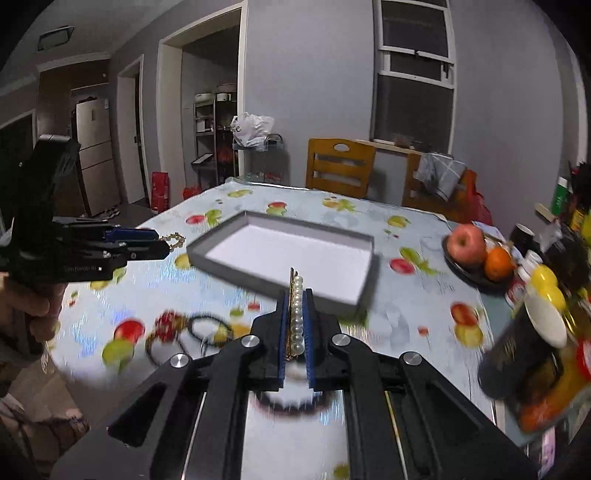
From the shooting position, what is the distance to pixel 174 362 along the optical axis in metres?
0.061

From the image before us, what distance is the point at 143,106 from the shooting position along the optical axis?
186.2cm

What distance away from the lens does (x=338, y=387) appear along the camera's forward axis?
65mm

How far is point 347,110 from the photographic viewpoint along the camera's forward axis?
47.58 inches

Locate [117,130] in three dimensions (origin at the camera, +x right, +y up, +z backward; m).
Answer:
(-2.538, 1.612, -2.258)

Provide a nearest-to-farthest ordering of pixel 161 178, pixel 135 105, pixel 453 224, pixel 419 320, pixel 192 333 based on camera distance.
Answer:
pixel 192 333 < pixel 419 320 < pixel 453 224 < pixel 161 178 < pixel 135 105

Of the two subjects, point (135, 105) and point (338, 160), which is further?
point (135, 105)

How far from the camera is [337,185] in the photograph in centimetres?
133.4

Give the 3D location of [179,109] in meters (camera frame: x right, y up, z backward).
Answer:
(-1.302, 1.517, -2.047)

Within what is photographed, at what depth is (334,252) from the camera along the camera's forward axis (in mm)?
434

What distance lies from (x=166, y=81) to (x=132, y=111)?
122.8 cm

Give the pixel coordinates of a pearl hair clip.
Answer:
[296, 313]

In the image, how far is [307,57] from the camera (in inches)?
43.74

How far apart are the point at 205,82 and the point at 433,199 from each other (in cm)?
281.4

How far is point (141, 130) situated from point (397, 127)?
2702 millimetres

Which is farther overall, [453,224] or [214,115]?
[214,115]

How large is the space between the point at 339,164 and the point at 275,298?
1.143m

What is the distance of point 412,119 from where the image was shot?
114.0 centimetres

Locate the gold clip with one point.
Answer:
(178, 240)
